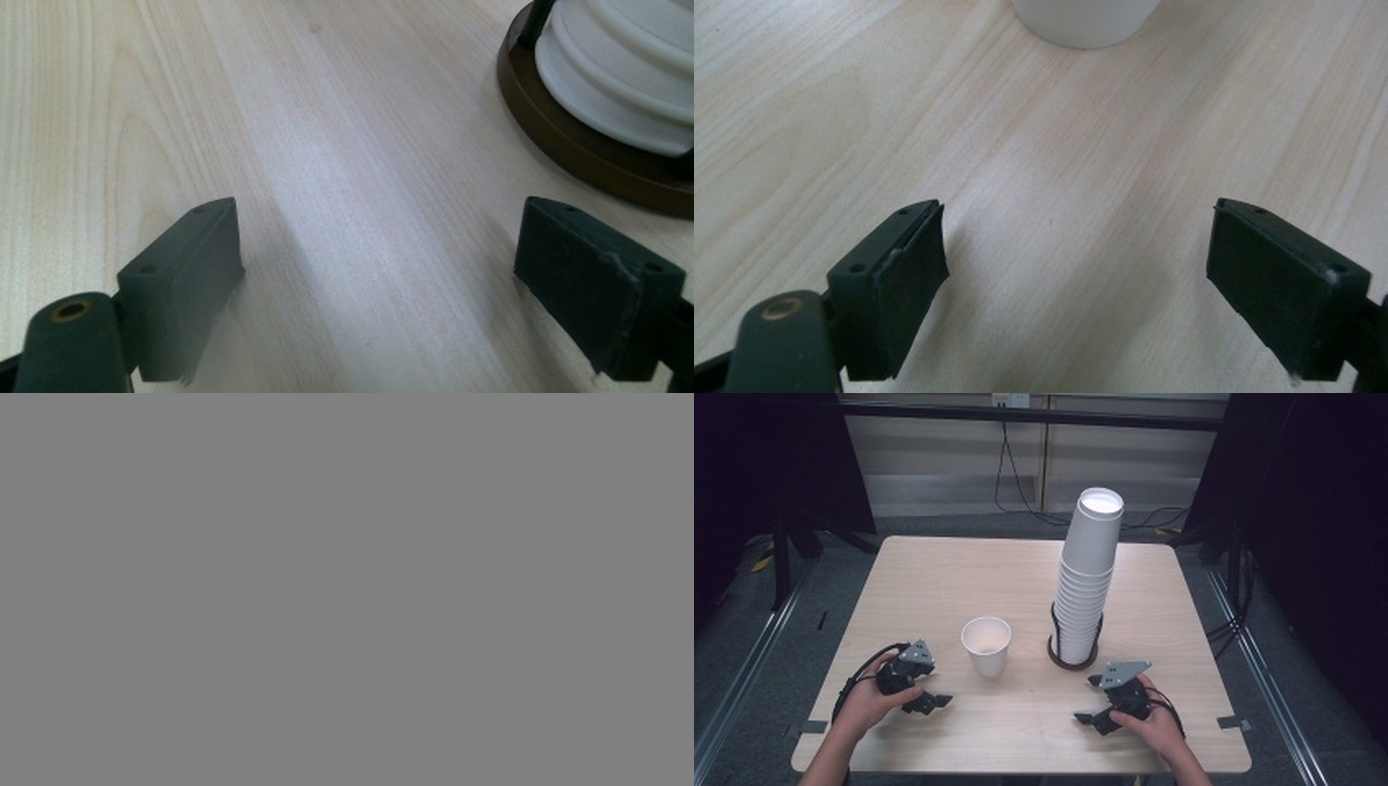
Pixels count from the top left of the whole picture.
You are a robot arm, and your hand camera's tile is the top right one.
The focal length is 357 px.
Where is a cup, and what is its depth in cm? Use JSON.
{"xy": [1086, 19], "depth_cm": 13.1}
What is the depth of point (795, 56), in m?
0.14
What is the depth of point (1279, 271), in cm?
7.1
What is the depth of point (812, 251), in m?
0.11
